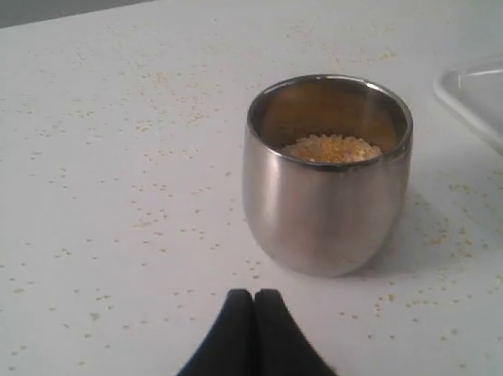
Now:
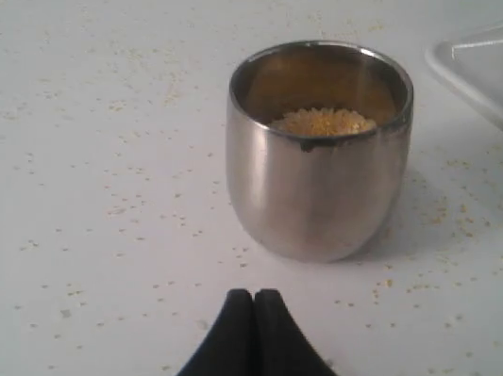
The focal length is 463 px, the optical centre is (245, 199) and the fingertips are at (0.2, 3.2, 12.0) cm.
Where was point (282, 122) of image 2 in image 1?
[294, 147]
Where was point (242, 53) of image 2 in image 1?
[260, 78]
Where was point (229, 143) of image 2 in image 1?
[246, 166]
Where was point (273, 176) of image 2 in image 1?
[284, 197]
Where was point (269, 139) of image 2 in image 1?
[282, 164]
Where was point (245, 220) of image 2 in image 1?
[259, 235]
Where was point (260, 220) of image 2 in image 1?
[272, 237]
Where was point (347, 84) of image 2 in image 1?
[354, 114]
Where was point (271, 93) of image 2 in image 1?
[285, 119]
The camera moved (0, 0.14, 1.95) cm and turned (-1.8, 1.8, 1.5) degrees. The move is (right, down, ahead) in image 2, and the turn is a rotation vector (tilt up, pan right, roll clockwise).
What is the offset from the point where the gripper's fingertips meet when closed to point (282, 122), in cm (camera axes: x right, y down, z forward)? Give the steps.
Match in image 1: (294, 147)
Lens distortion: small
With the camera's turn undone = (294, 147) rotated by (1.8, -1.8, -1.5) degrees = (278, 131)
Disparity in y = 131 − 122 = 9 px, too small to triangulate
Estimated depth ≈ 21.0 cm
Right of the camera = (x − centre x) × depth / focal length = (282 − 245) × 21.0 / 463 = 1.7 cm
Down from the camera = (y − centre y) × depth / focal length = (122 − 199) × 21.0 / 463 = -3.5 cm
Offset = (right, down, depth) − fingertips = (1.7, -3.5, 21.0) − (0.2, 3.2, 12.0) = (1.5, -6.7, 9.0) cm
Would the fingertips close on that exact spot? no
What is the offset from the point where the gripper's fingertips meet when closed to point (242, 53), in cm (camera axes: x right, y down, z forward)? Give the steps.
Match in image 1: (260, 78)
Lens distortion: small
With the camera's turn undone = (260, 78) rotated by (1.8, -1.8, -1.5) degrees = (242, 62)
Disparity in y = 62 − 53 = 9 px, too small to triangulate
Estimated depth ≈ 34.4 cm
Right of the camera = (x − centre x) × depth / focal length = (242 − 245) × 34.4 / 463 = -0.2 cm
Down from the camera = (y − centre y) × depth / focal length = (53 − 199) × 34.4 / 463 = -10.8 cm
Offset = (right, down, depth) − fingertips = (-0.2, -10.8, 34.4) − (0.2, 3.2, 12.0) = (-0.4, -14.0, 22.4) cm
Would the fingertips close on that exact spot? no
